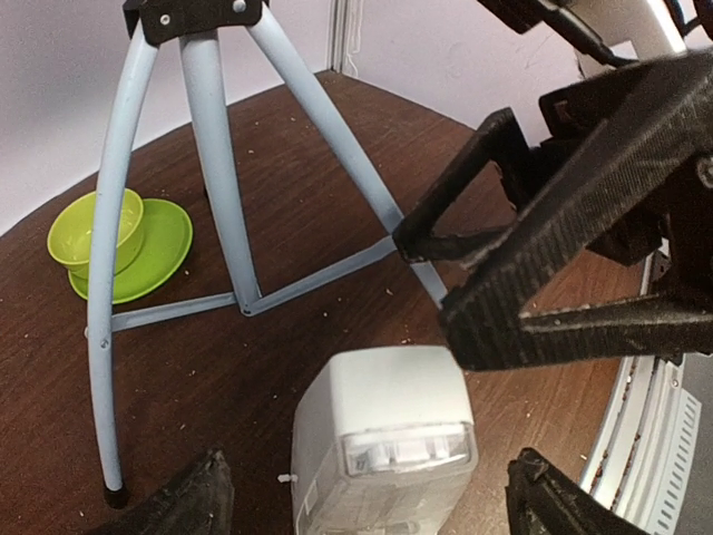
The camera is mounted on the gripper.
Query: What's nearer the camera in this picture, the spot at 44,310 or the spot at 114,206?
Result: The spot at 114,206.
Query: Tell me the distance between the camera and the spot at 457,94. No need to be exact.
Result: 25 inches.
Query: Answer this for the image: the spot at 187,402 closer to the camera than the spot at 410,425? Write 1 for yes and 0 for no.
Result: 0
Query: Is the spot at 276,191 or is the spot at 394,223 the farther one from the camera?
Result: The spot at 276,191.
Query: How far is the spot at 410,425 to the spot at 276,191? No need to be exact.
Result: 16 inches.
